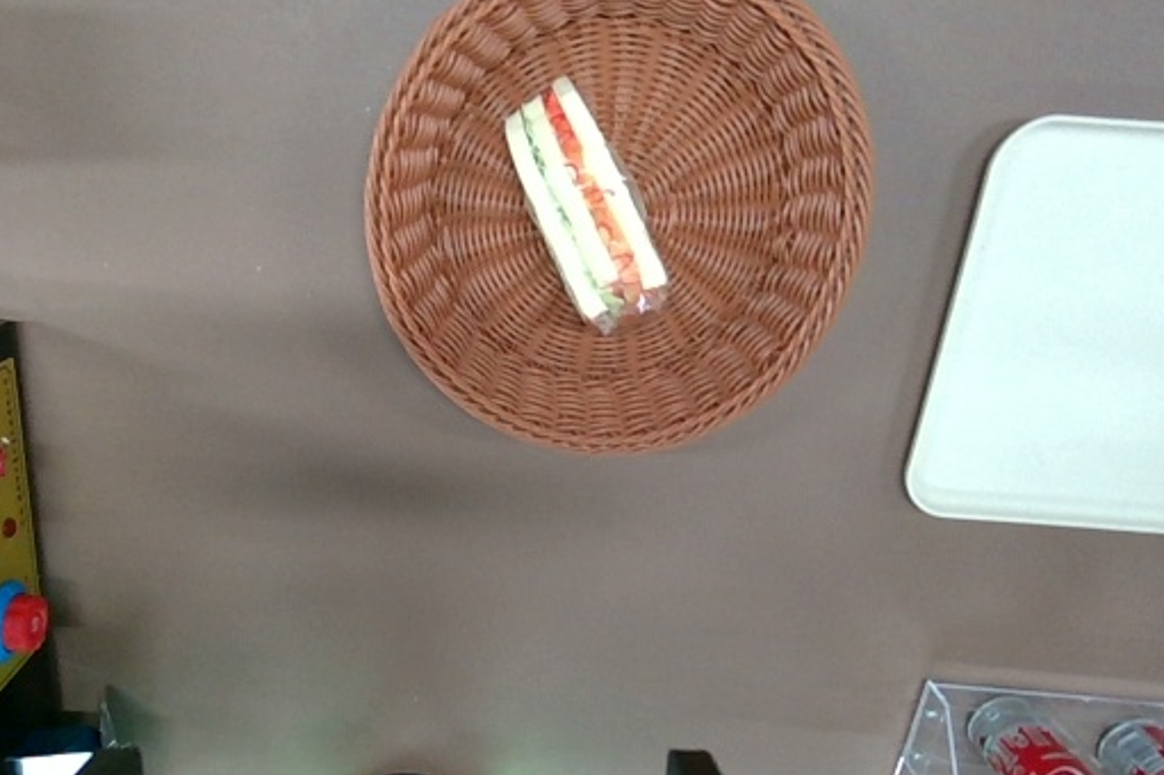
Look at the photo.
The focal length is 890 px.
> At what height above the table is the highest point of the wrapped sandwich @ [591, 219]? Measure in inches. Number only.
5.1
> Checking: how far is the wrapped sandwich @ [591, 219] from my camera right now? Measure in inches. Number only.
18.6
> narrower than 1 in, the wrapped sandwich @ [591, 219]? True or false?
false
